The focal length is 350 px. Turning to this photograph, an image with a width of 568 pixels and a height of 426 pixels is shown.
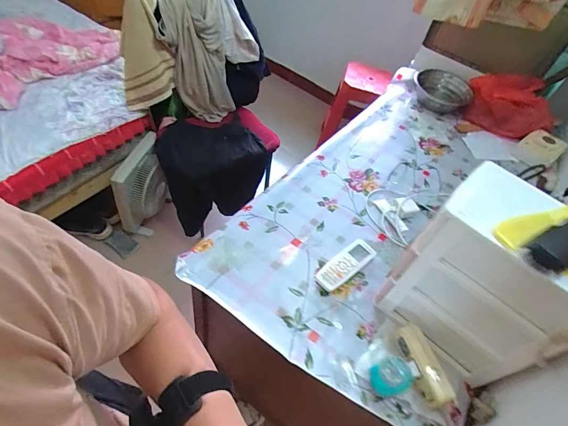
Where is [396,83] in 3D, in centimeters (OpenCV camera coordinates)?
(43.3, -49.6, 133.8)

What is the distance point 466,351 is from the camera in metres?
0.645

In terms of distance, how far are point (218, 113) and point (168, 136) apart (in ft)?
0.750

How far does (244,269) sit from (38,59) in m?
1.189

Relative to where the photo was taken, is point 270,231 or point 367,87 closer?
point 270,231

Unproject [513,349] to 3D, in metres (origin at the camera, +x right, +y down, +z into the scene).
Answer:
(0.365, 0.217, 0.540)

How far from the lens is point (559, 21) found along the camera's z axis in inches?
42.42

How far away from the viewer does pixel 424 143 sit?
112.5cm

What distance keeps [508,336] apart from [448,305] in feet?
0.311

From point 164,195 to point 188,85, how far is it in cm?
48.9

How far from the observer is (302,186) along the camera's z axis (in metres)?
0.886

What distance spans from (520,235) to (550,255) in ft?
0.180

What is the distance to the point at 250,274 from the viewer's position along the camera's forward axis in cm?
70.9

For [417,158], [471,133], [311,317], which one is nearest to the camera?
[311,317]

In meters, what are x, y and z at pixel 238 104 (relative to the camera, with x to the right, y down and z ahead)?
(-0.204, -0.487, 1.580)

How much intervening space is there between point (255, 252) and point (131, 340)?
1.498 ft

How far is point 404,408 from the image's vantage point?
0.580 metres

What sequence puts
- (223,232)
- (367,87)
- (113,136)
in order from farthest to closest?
(367,87) → (113,136) → (223,232)

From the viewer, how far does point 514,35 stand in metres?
1.132

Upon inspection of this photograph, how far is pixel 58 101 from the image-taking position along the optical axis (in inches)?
49.28

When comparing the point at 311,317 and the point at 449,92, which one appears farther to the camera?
the point at 449,92

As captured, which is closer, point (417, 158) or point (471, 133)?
point (417, 158)

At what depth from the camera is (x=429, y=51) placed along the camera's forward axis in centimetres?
128.5
